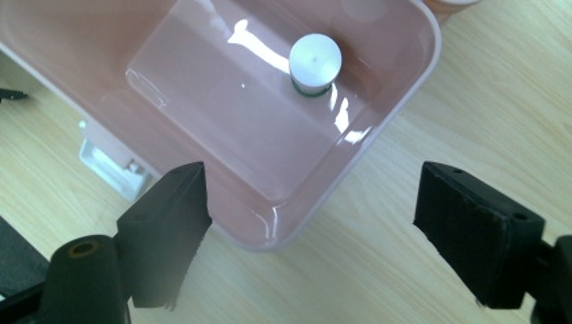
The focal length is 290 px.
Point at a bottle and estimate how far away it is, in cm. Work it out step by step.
Position in the image: (313, 62)
Endpoints: (289, 65), (341, 65)
Apparent size = 341 − 289 = 52 px
Actual size ≈ 4.0 cm
Distance from the camera = focal length × actual size ÷ apparent size = 290 × 4.0 ÷ 52 = 22.3 cm
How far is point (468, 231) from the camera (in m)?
0.073
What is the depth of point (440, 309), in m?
0.277
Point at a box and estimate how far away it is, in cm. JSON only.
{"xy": [223, 145], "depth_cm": 28.1}
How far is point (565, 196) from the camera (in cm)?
26.9
